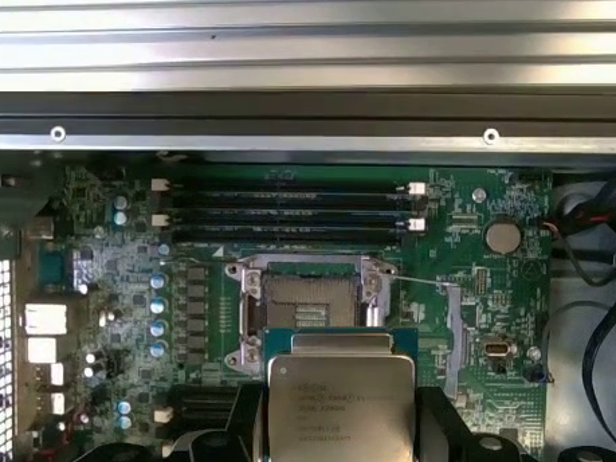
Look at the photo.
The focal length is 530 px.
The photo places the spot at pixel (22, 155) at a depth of 9 in.
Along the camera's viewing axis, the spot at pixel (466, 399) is 13 in out.
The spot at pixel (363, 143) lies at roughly 7 in from the camera.
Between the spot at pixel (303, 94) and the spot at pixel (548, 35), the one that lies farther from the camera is the spot at pixel (548, 35).
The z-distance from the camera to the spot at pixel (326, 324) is 13 in.
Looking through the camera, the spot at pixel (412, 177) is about 12 in away.
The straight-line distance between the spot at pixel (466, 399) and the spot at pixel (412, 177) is 5 in.
